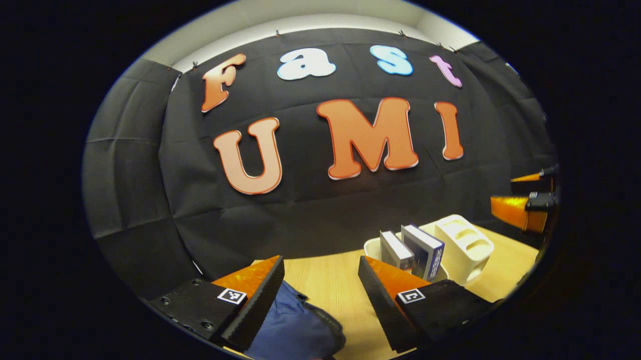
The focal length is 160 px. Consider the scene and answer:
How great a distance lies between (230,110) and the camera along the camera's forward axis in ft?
1.900

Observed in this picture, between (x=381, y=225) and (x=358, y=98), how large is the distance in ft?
2.113

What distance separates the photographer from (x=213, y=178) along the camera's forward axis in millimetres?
648

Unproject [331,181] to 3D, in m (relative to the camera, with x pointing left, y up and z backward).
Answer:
(-0.048, 0.007, -0.641)

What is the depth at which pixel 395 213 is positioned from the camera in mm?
672

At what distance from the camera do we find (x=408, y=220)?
2.221 ft

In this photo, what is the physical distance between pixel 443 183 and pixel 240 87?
1.102m

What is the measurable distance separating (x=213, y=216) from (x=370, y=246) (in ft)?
2.349

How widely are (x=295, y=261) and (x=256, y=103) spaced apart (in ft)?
2.781

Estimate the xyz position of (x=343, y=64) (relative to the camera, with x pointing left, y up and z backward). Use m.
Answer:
(-0.107, 0.592, -0.515)

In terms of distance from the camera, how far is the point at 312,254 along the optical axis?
28.74 inches

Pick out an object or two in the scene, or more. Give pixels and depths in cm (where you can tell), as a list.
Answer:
- blue schoolbag (295, 325)
- light wooden table (330, 280): 51.6 cm
- white bookshelf (462, 245)

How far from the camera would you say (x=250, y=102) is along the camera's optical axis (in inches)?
22.46

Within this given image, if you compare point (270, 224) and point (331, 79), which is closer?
point (331, 79)

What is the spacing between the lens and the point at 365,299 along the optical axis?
1.220 feet

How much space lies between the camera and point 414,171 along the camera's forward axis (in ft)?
1.994
